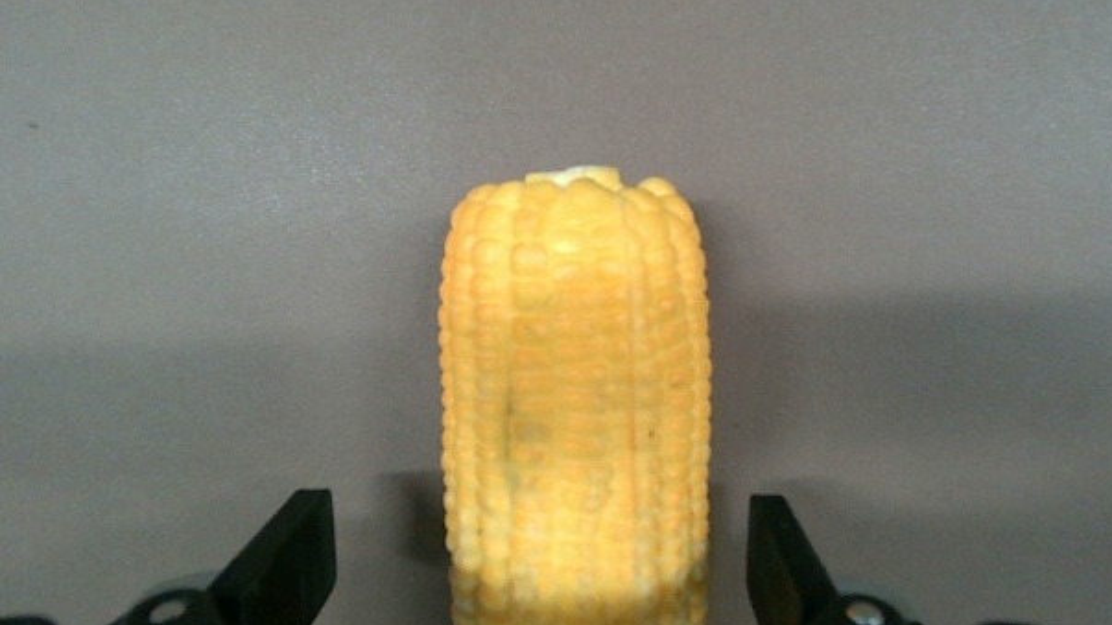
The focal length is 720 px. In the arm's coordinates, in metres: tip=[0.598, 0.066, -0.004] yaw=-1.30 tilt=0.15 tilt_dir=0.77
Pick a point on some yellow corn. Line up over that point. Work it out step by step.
Yellow corn: pixel (576, 380)
Spot straight below the gripper: (547, 511)
Offset right in the image: about 0.011 m
Offset up in the image: about 0.037 m
Image right, in the arm's axes = (cos(yaw), sin(yaw)) = (cos(-1.30), sin(-1.30)) = (0.267, -0.964)
Image up, in the arm's axes = (-sin(yaw), cos(yaw)) = (0.964, 0.267)
Move = offset right * image right + offset up * image up = 0.011 * (0.267, -0.964) + 0.037 * (0.964, 0.267) = (0.039, -0.001) m
Goal = tip + move = (0.598, 0.066) + (0.039, -0.001) = (0.637, 0.065) m
Distance to move = sqrt(0.039^2 + (-0.001)^2) = 0.039 m
Lined up to begin with (within 0.02 m)? 0.039 >= 0.02, so no
